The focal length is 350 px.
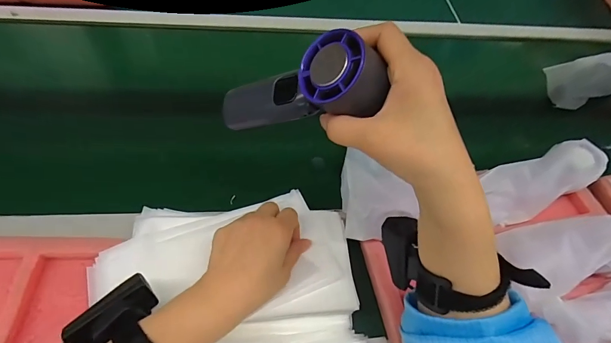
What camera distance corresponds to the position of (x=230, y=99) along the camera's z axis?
320mm

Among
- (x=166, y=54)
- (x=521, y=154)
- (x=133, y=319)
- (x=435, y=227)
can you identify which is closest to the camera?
(x=435, y=227)

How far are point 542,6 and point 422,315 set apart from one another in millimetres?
1179

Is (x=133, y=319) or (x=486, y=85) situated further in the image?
(x=486, y=85)

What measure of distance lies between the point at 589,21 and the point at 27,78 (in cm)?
192.0

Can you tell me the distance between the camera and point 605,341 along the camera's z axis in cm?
34.4

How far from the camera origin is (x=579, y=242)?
386 mm

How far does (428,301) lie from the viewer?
11.32 inches

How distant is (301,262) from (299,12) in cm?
81.4

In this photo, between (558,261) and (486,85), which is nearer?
(558,261)

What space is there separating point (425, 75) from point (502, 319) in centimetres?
19.7

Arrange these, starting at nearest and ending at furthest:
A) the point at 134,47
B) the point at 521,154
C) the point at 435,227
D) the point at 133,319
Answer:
the point at 435,227
the point at 133,319
the point at 521,154
the point at 134,47

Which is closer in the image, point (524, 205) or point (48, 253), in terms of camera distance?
point (48, 253)

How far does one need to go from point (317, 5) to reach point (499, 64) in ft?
2.147

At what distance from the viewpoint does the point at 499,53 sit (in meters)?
1.159

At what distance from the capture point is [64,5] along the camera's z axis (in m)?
0.657

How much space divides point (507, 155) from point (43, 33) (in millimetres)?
1701

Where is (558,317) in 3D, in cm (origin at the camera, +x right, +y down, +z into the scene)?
(25.2, 14.5, 35.0)

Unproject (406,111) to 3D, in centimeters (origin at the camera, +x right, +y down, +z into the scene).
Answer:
(6.6, -3.9, 22.8)

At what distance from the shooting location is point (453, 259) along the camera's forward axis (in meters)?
0.253

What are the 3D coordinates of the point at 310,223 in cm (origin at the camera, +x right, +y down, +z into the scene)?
(0.6, 6.1, 41.6)

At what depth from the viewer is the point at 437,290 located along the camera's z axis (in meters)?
0.278

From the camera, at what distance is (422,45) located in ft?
4.403
